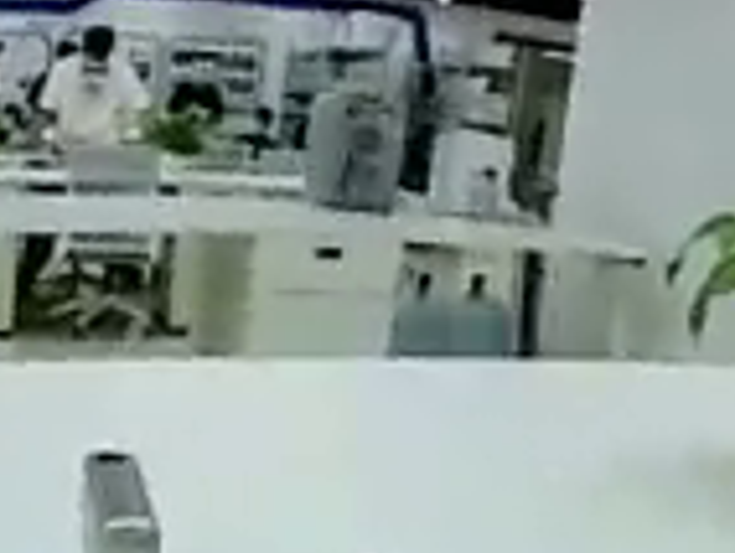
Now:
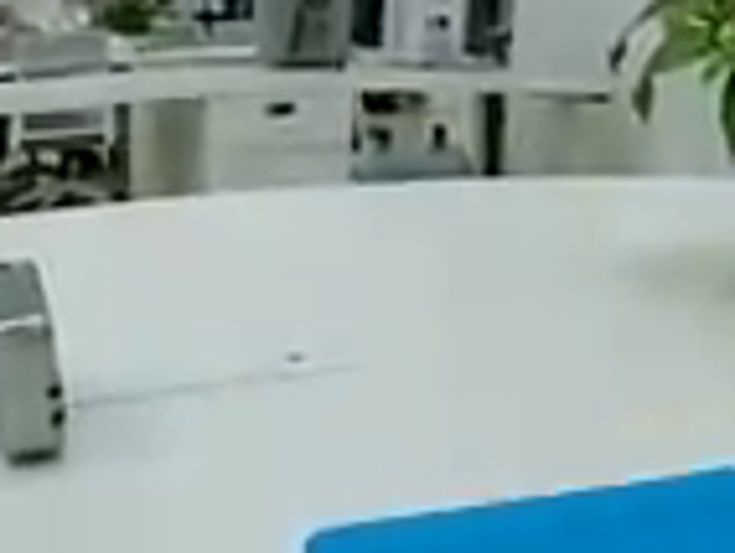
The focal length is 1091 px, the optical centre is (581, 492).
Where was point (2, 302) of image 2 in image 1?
[108, 496]
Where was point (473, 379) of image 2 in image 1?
out of view
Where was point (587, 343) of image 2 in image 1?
out of view
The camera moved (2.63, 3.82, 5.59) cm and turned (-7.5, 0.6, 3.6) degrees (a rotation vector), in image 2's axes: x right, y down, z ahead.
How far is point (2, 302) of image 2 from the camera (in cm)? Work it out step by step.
In image 1: (108, 496)
Lens distortion: too large to triangulate
Depth by eye ≈ 44.3 cm
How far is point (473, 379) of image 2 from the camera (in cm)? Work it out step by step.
In image 1: out of view, so can't triangulate
Depth by eye ≈ 58.0 cm
